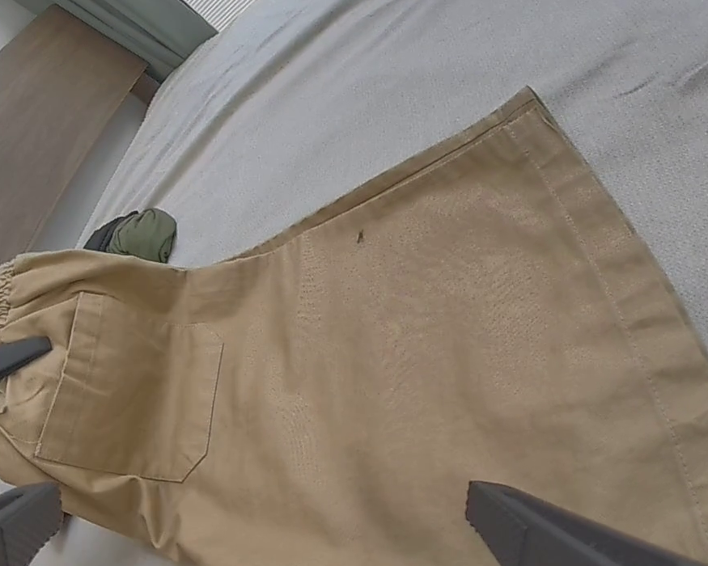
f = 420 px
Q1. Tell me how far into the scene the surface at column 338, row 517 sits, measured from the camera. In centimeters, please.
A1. Its depth is about 19.6 cm.

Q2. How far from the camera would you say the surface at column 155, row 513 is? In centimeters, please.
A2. Somewhere near 24.1 cm.

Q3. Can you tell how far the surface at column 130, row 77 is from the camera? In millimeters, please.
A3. Maybe 1144 mm.

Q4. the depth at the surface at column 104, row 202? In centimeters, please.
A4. The depth is 86.0 cm.

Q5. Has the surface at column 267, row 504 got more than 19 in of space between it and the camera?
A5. No

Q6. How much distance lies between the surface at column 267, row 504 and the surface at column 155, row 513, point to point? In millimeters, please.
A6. Around 90 mm, point to point.

